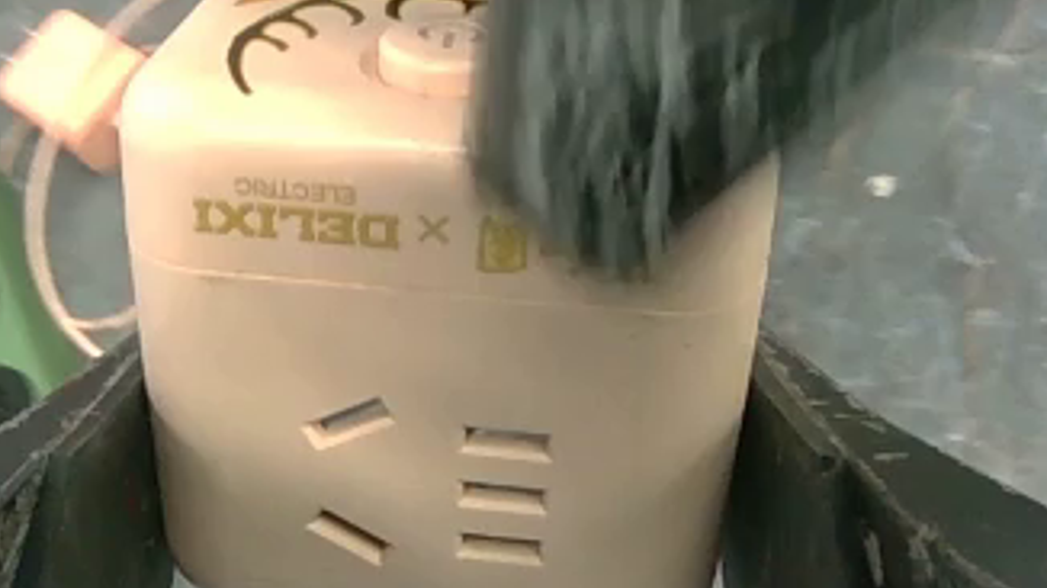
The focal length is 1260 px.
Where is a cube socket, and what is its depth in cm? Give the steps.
Position in the image: (444, 351)
Edge pixels: (127, 234), (757, 321)
Span in the image = sqrt((757 - 127)**2 + (321 - 234)**2) = 636 px
Actual span ~ 5.4 cm
Distance = focal length * actual span / span in the image = 1260 * 5.4 / 636 = 10.7 cm
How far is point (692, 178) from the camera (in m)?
0.08
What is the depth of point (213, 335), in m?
0.11
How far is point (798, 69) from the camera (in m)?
0.07
